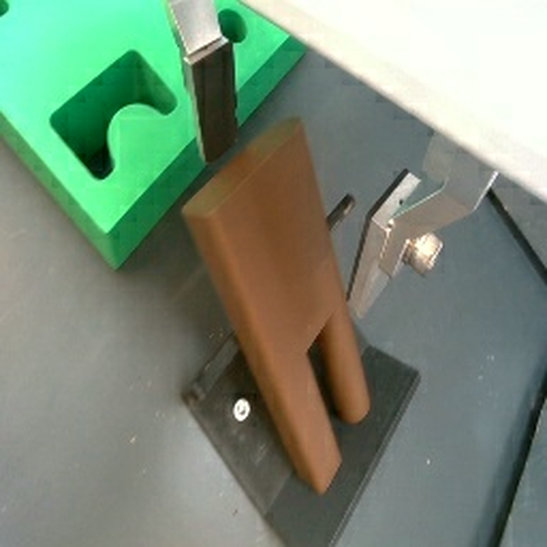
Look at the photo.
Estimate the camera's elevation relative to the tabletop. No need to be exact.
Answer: 22 cm
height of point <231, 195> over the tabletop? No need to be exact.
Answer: 11 cm
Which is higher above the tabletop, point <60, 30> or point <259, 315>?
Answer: point <259, 315>
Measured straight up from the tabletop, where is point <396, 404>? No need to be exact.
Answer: 3 cm
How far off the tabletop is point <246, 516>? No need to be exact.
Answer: 0 cm
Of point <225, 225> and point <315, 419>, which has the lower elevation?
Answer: point <315, 419>
